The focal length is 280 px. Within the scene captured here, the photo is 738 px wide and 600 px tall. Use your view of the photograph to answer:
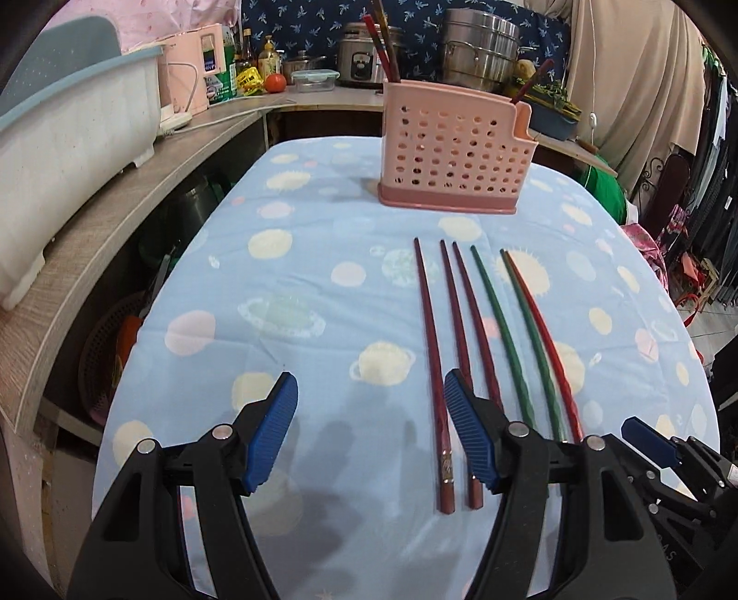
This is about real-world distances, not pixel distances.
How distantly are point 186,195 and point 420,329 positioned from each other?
1.736ft

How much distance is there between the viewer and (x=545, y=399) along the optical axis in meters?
0.170

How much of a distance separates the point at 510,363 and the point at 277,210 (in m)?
0.283

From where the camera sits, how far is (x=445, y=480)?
0.448 feet

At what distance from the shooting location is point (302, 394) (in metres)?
0.171

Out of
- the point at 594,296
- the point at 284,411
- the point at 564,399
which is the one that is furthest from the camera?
the point at 594,296

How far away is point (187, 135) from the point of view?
352 millimetres

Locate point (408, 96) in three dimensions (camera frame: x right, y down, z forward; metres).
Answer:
(0.038, -0.195, 0.220)

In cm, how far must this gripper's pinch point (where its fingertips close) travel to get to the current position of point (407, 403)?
5.7

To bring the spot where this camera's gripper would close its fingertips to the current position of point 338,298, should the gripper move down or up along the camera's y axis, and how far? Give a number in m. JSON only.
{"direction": "up", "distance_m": 0.035}

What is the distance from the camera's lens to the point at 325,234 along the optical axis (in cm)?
27.7

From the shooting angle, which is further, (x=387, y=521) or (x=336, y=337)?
(x=336, y=337)

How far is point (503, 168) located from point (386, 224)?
15.8cm

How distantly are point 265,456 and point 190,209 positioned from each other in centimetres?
57.0

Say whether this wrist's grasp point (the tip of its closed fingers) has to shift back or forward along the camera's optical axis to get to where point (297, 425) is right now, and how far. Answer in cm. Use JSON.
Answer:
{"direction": "forward", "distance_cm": 2.7}

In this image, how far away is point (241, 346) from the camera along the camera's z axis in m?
0.190

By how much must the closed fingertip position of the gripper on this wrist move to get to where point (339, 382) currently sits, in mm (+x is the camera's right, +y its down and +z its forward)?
(-19, 19, 48)

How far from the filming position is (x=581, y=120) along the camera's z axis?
2.526ft

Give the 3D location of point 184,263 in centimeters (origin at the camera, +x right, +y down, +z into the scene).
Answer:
(-18.9, -3.7, 24.3)

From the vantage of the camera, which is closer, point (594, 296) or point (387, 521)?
point (387, 521)

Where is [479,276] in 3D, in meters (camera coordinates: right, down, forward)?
(0.101, -0.021, 0.247)

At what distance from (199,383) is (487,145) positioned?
0.348 metres

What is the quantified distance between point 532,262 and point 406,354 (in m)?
0.183

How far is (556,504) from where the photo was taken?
0.118 meters

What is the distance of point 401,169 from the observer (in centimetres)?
28.9

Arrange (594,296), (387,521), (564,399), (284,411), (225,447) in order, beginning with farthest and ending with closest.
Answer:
(594,296), (564,399), (387,521), (284,411), (225,447)

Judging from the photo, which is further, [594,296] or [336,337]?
[594,296]
